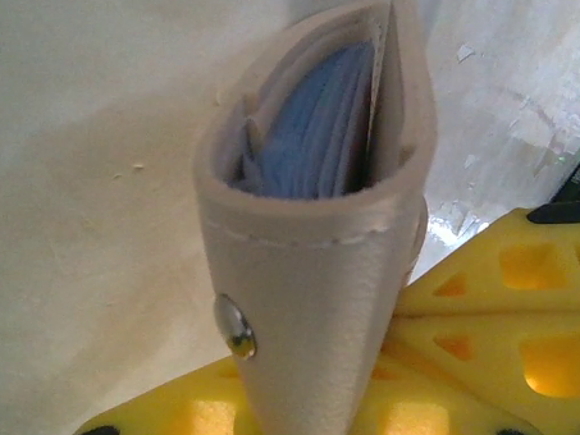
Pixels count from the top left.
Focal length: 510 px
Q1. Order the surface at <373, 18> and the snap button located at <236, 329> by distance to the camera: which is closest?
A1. snap button located at <236, 329>

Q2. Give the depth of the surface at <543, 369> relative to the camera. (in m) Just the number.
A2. 0.079

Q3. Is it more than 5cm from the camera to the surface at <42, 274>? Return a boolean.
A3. True

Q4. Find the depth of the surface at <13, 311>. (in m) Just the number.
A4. 0.070

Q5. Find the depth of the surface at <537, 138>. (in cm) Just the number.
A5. 25.1

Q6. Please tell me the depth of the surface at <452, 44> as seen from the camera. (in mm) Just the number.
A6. 132

